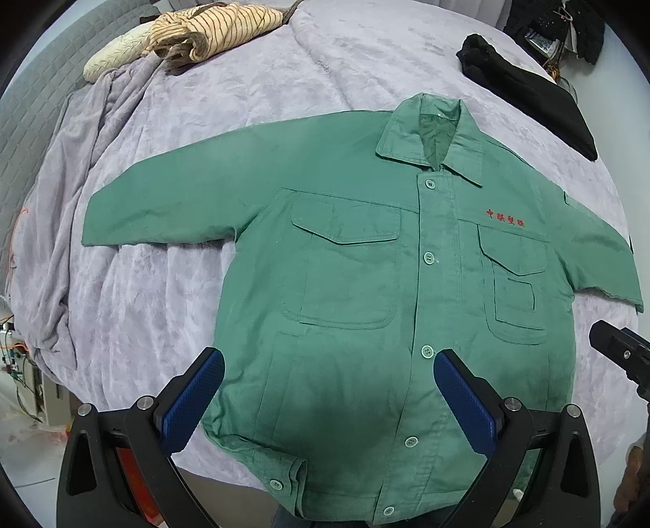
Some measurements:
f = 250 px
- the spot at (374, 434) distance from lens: 22 cm
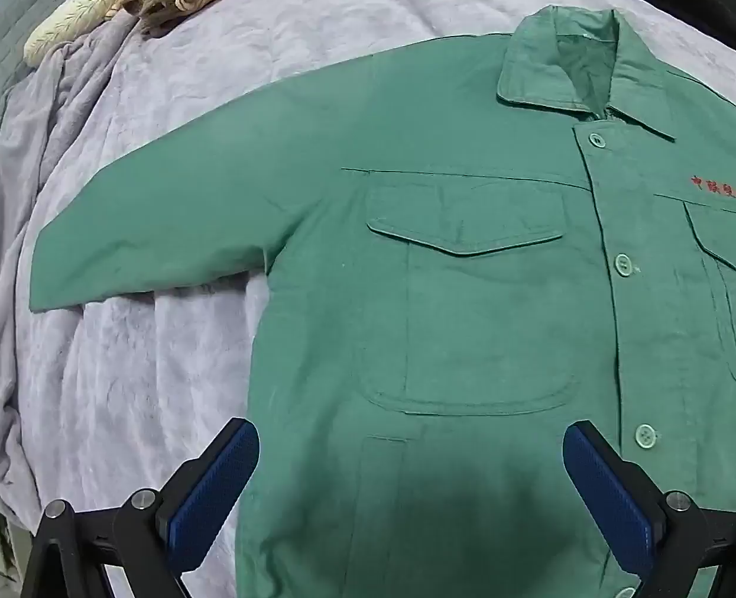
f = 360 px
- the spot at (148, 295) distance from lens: 31 cm
